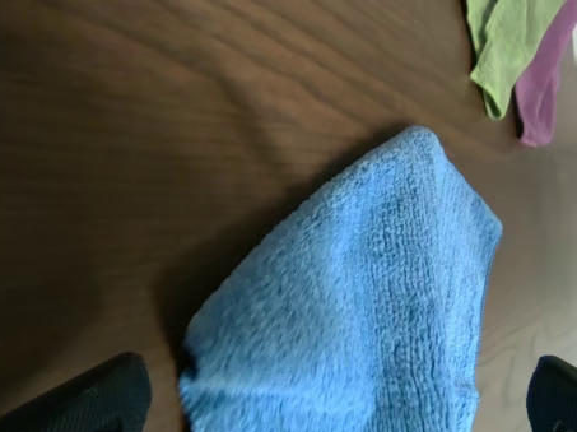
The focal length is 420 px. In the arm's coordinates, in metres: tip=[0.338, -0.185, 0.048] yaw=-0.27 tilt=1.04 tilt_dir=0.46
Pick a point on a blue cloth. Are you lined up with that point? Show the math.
Blue cloth: at (334, 333)
Spot straight below the gripper: (199, 354)
Error right in the picture ≈ 0.059 m
Error up in the picture ≈ 0.003 m
Picture right, in the arm's axes = (cos(yaw), sin(yaw)) = (cos(-0.27), sin(-0.27)) = (0.964, -0.267)
Picture up, in the arm's axes = (-sin(yaw), cos(yaw)) = (0.267, 0.964)
Move = error right * picture right + error up * picture up = 0.059 * (0.964, -0.267) + 0.003 * (0.267, 0.964) = (0.058, -0.013) m
New position = tip + move = (0.338, -0.185) + (0.058, -0.013) = (0.396, -0.198) m
Distance to move = sqrt(0.058^2 + (-0.013)^2) = 0.059 m
Lined up (within 0.02 m)? 0.059 >= 0.02, so no
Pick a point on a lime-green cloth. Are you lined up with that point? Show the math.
Lime-green cloth: at (508, 23)
Spot straight below the gripper: (199, 354)
Error right in the picture ≈ 0.306 m
Error up in the picture ≈ 0.277 m
Picture right, in the arm's axes = (cos(yaw), sin(yaw)) = (cos(-0.27), sin(-0.27)) = (0.964, -0.267)
Picture up, in the arm's axes = (-sin(yaw), cos(yaw)) = (0.267, 0.964)
Move = error right * picture right + error up * picture up = 0.306 * (0.964, -0.267) + 0.277 * (0.267, 0.964) = (0.369, 0.185) m
New position = tip + move = (0.338, -0.185) + (0.369, 0.185) = (0.707, 0.000) m
Distance to move = sqrt(0.369^2 + 0.185^2) = 0.413 m
Lined up (within 0.02 m)? 0.413 >= 0.02, so no
